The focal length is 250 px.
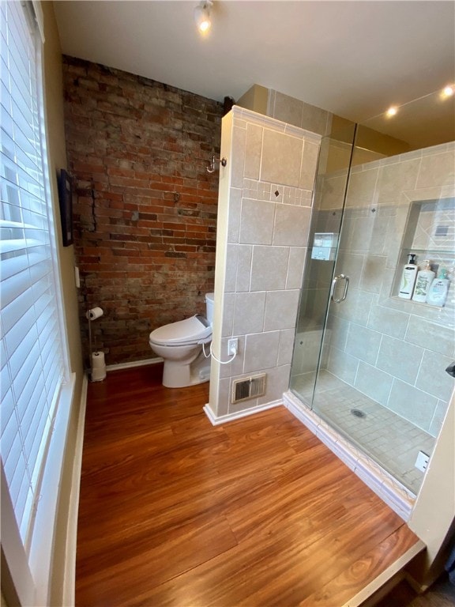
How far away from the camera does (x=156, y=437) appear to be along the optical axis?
1570 millimetres

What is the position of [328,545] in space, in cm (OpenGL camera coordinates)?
(44, -105, -106)

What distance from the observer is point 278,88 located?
1.96 m

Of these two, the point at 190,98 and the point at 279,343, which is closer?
the point at 279,343

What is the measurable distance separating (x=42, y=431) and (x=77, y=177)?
6.03ft

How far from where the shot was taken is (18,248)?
724mm

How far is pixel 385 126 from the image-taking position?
6.83 feet

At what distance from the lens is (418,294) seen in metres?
1.78

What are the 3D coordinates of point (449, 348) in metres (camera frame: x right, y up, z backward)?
(1.46, -0.29, -1.62)

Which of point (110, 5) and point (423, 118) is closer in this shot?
point (110, 5)

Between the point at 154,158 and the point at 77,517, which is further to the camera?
the point at 154,158

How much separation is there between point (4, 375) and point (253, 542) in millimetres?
1170

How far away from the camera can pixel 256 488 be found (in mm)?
1286

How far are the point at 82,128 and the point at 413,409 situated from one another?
10.6 feet

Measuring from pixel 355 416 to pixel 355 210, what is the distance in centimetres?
163

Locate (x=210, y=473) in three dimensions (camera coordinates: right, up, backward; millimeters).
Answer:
(-94, -934, -1355)

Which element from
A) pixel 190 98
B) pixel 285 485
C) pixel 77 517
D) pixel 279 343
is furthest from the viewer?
pixel 190 98

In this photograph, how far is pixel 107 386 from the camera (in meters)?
2.07

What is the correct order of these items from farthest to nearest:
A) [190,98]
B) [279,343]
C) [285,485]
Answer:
[190,98] > [279,343] > [285,485]

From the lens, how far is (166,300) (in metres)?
2.44

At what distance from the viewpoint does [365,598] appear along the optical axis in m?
0.90

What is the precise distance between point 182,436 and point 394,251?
2.05 meters

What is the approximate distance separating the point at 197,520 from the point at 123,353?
5.21ft
